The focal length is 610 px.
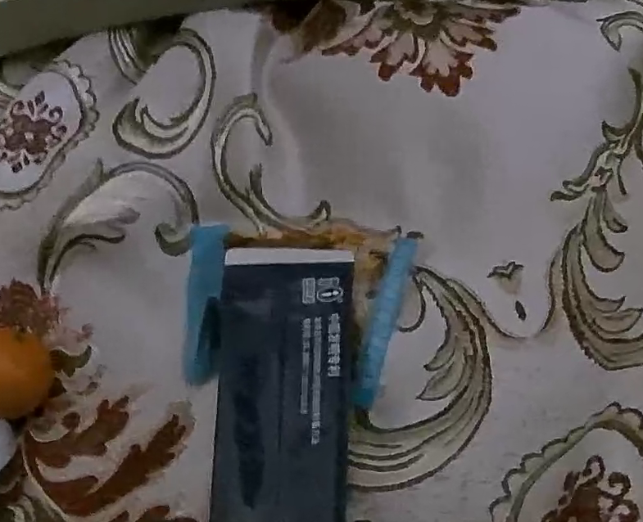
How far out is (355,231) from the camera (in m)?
0.238

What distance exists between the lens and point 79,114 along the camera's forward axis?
0.895 ft

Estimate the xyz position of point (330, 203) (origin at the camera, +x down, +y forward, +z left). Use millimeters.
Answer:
(-24, 250, -4)

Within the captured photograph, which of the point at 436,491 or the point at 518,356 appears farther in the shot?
the point at 518,356

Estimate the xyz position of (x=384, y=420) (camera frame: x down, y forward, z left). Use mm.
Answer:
(49, 186, -20)

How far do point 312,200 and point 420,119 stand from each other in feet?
0.181

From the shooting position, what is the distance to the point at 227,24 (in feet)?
0.872

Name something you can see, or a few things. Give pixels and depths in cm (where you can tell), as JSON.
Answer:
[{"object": "floral tablecloth", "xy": [584, 151], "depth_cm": 23.6}, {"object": "long snack bar", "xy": [280, 470], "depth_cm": 15.9}, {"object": "blue packet", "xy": [205, 308]}]

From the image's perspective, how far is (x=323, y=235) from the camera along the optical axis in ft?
0.783

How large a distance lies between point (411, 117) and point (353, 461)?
13.9cm

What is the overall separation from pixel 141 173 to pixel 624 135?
20.3 cm

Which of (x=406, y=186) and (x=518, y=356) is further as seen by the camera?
(x=406, y=186)

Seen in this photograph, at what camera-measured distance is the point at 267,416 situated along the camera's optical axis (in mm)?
172

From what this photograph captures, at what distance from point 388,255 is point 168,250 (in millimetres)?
90

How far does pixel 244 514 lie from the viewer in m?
0.153

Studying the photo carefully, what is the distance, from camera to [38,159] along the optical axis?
0.836 feet

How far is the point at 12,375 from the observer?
0.654 feet

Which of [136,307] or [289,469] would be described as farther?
[136,307]
